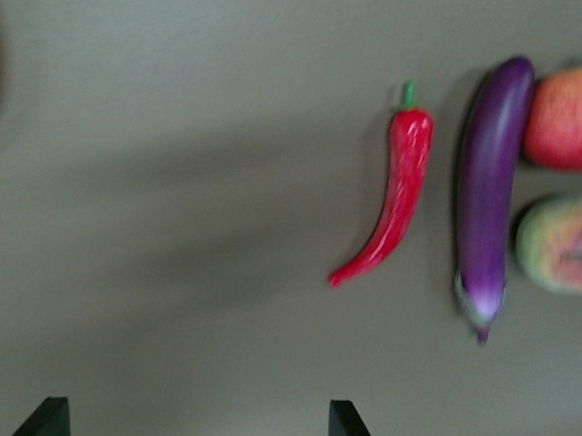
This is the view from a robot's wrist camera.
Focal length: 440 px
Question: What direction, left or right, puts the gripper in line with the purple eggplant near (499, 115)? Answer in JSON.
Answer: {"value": "right"}

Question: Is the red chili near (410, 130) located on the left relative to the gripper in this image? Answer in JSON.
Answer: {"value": false}

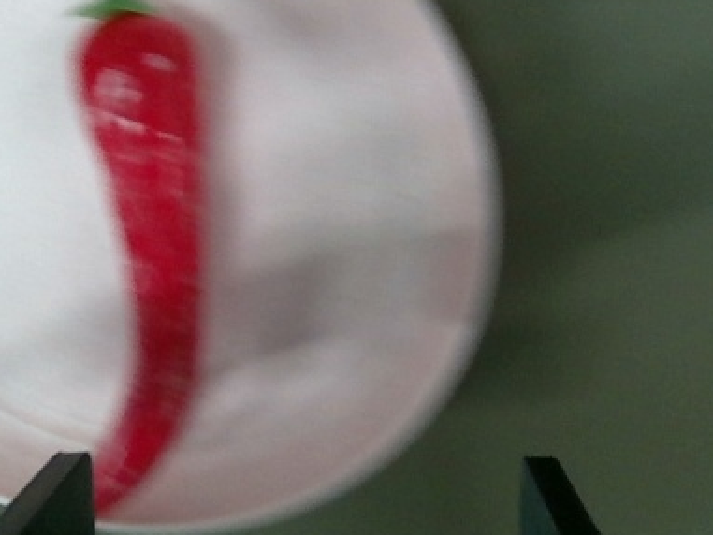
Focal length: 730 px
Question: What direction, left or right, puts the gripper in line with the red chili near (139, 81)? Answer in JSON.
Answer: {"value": "left"}

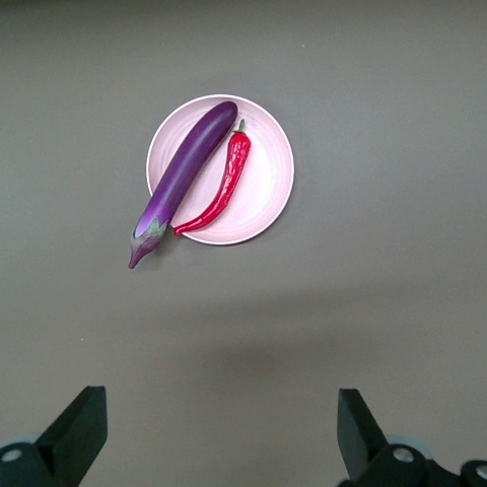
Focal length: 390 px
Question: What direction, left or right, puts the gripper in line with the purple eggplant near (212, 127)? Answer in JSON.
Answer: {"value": "left"}

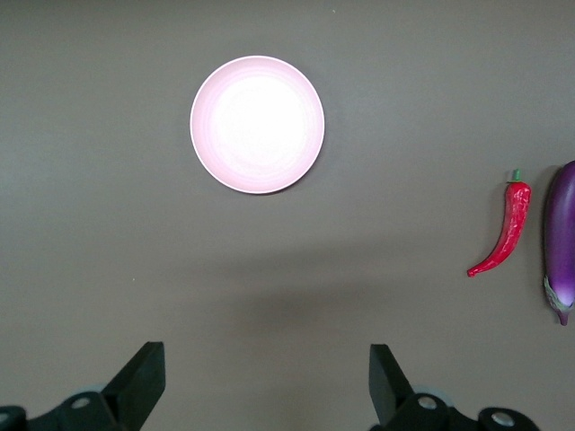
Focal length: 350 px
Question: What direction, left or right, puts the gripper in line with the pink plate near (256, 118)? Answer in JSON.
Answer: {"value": "left"}

